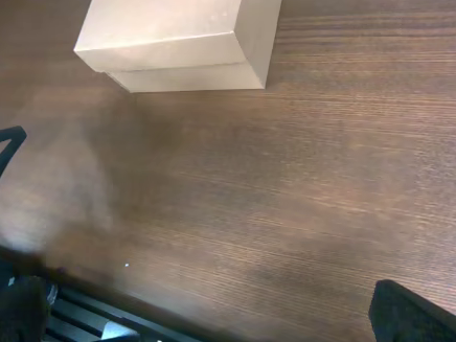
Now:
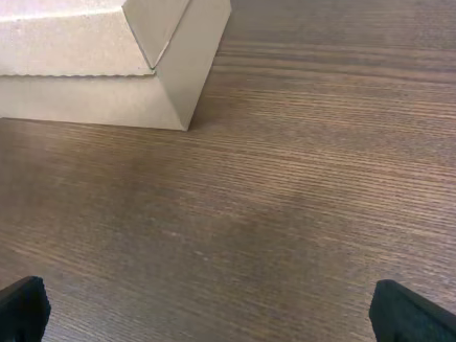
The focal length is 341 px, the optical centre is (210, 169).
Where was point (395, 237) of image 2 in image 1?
[398, 140]
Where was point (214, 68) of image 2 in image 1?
[277, 41]
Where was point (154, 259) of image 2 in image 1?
[257, 169]
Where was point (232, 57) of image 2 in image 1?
[288, 30]
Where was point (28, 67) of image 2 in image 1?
[165, 63]
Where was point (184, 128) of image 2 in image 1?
[263, 87]
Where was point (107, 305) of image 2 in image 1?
[234, 196]
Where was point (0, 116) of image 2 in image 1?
[131, 92]
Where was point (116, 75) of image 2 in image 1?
[224, 64]
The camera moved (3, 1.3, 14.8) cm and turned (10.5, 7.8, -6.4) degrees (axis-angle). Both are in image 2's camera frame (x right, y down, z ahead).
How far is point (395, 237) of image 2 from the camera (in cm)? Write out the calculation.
In image 1: (398, 140)
Lens distortion: small
With the camera's turn undone = (398, 140) rotated by (-10.5, -7.8, 6.4) degrees = (341, 220)
Parallax in x = 341 - 395 = -54 px
Pixels from centre = 341 - 210 = 131 px
Depth = (focal length · move right - pixels from centre · move ahead) / parallax = (341 · 3 - 131 · 14.8) / (-54) = (1023 - 1938.8) / (-54) = -915.8 / (-54) = 17.0 cm
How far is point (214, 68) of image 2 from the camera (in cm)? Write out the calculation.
In image 1: (277, 41)
Lens distortion: small
With the camera's turn undone = (277, 41) rotated by (-10.5, -7.8, 6.4) degrees = (237, 115)
Parallax in y = 115 - 68 = 47 px
Pixels from centre = 115 - 169 = -54 px
Depth = (focal length · move down - pixels from centre · move ahead) / parallax = (341 · 1.3 - (-54) · 14.8) / 47 = (443.3 - (-799.2)) / 47 = 1242.5 / 47 = 26.4 cm
